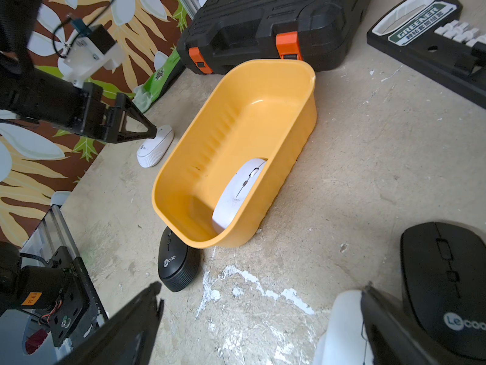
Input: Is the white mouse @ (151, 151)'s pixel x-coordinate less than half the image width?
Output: Yes
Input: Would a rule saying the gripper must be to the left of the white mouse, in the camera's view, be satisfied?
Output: No
